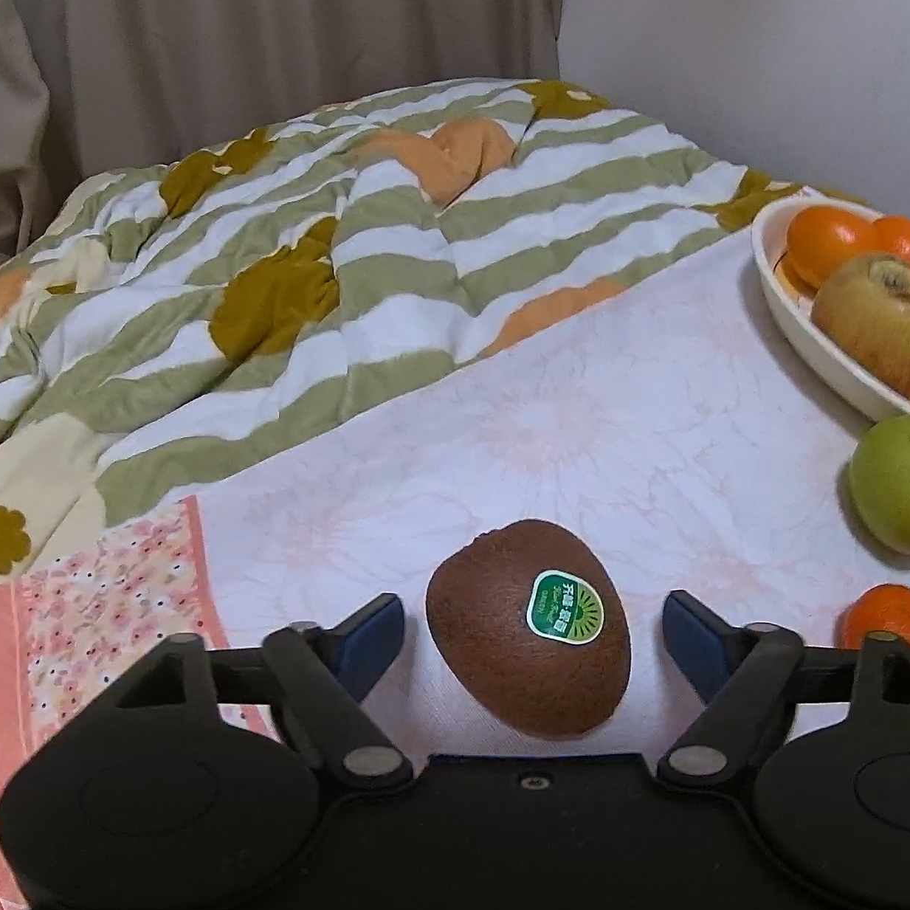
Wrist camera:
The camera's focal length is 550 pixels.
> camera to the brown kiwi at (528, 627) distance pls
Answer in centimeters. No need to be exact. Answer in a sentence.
In camera coordinates, the brown kiwi at (528, 627) has a depth of 13 cm.
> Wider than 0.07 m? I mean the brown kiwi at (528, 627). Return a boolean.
false
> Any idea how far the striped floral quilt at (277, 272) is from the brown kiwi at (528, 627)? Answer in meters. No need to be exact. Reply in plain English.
Straight-line distance, the striped floral quilt at (277, 272) to the brown kiwi at (528, 627): 0.53 m.
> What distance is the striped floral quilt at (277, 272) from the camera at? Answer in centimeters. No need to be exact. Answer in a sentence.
The z-distance from the camera to the striped floral quilt at (277, 272) is 51 cm.
